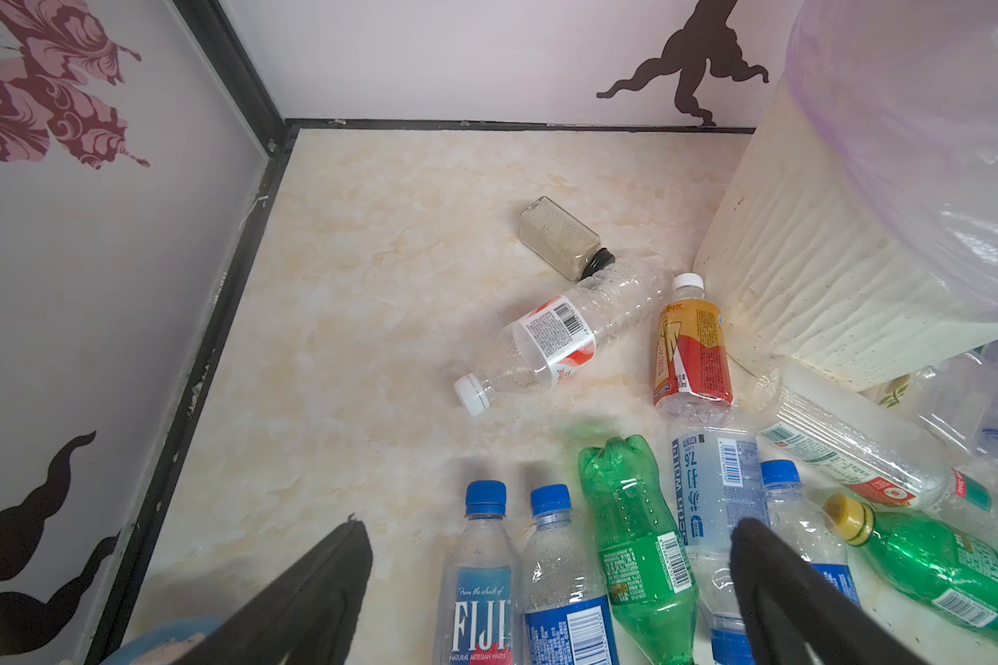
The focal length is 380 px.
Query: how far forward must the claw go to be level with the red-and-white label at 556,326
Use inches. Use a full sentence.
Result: Moving straight along its axis, the tool tip reaches the level of the red-and-white label at 556,326 after 8.9 in.
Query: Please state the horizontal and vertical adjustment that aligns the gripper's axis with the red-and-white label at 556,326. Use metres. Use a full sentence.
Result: The in-plane displacement from the gripper axis to the red-and-white label at 556,326 amounts to 0.011 m right and 0.056 m down.
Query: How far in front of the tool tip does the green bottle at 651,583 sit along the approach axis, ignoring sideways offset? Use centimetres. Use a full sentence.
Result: Projected onto the approach axis, the distance from the fingertips to the green bottle at 651,583 comes to 8.7 cm.
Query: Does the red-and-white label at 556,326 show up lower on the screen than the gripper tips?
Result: No.
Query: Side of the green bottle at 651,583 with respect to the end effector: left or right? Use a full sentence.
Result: For alignment with the green bottle at 651,583, the direction of travel is right.
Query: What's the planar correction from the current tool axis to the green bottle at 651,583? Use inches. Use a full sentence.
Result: Aligning the claw with the green bottle at 651,583 in the tool frame takes 2.7 in right and 6.2 in down.
